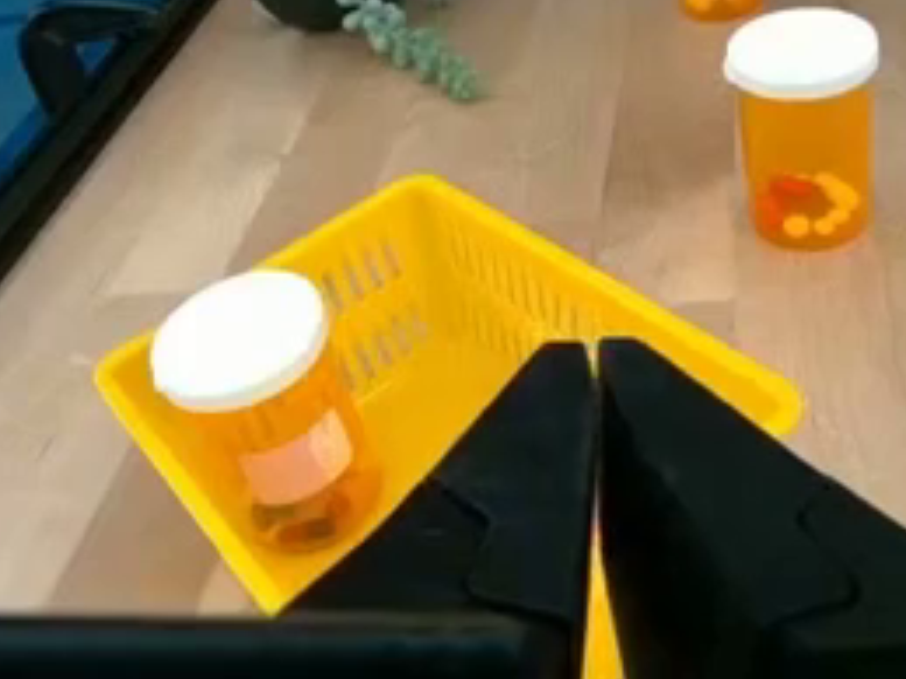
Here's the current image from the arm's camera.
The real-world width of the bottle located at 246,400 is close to 3.7 centimeters.
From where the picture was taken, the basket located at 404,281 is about 34.9 centimeters away.
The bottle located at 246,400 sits 27.0 centimeters from the camera.
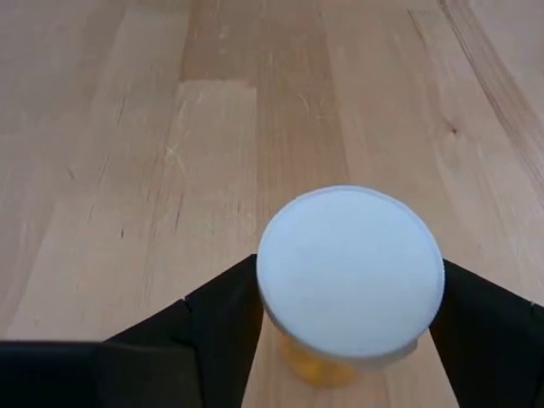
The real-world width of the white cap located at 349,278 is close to 4.4 centimeters.
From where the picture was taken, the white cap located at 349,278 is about 8.4 centimeters away.
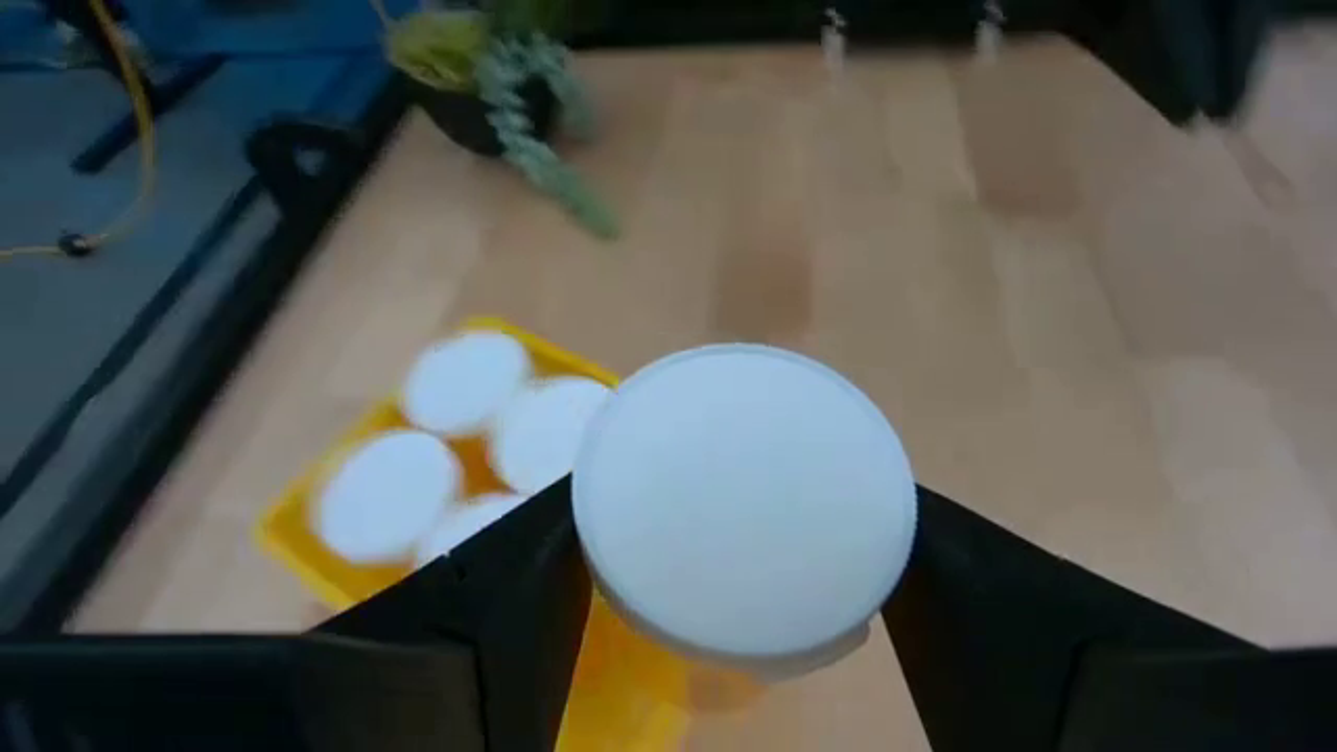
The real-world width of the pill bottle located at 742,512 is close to 4.3 centimeters.
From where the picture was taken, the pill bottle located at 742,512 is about 8.4 centimeters away.
